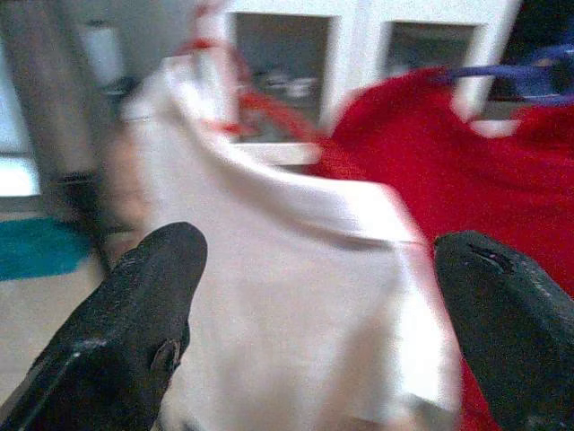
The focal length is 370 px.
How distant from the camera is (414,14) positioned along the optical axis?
33.38 inches

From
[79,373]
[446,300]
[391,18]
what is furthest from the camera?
[391,18]

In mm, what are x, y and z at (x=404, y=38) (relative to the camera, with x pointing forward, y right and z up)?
(901, 281, 442)

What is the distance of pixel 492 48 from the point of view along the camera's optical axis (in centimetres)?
89.8

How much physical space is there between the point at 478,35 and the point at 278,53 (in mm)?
487

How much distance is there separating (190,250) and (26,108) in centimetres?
125.8

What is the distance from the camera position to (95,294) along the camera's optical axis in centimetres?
6.8

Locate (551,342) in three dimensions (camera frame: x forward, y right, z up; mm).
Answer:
(60, 43, -21)

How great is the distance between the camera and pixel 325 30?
862 millimetres

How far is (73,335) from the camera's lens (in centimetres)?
5.9

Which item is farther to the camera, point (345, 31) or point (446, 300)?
point (345, 31)

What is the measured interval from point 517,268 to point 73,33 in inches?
47.93

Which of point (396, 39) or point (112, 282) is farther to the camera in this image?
point (396, 39)

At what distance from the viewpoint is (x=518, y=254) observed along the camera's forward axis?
3.07 inches

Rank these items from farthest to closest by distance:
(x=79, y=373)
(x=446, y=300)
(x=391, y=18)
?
(x=391, y=18), (x=446, y=300), (x=79, y=373)

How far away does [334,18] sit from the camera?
2.756 ft

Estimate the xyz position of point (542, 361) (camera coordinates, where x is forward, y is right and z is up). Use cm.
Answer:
(6.2, 4.3, -2.5)

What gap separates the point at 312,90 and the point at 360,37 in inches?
6.87

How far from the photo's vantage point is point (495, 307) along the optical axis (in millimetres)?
74

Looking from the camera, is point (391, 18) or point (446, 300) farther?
point (391, 18)

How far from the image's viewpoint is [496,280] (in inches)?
2.91

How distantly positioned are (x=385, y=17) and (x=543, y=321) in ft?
3.062

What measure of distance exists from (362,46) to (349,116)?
60.3 centimetres
